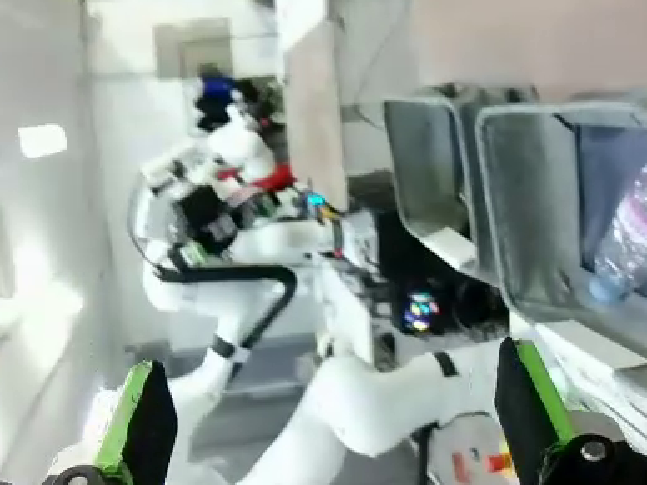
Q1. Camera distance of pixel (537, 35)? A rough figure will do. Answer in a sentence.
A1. The camera is 60 cm from pixel (537, 35).

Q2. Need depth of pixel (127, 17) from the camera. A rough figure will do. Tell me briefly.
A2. 490 cm.

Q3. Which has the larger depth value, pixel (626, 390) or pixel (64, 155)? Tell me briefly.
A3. Looks like pixel (64, 155).

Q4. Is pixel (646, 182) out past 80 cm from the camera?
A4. Nope.

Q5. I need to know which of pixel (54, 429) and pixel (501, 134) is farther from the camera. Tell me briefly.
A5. Pixel (54, 429), by depth.

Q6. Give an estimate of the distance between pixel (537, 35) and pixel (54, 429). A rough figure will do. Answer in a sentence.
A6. The distance is about 352 cm.

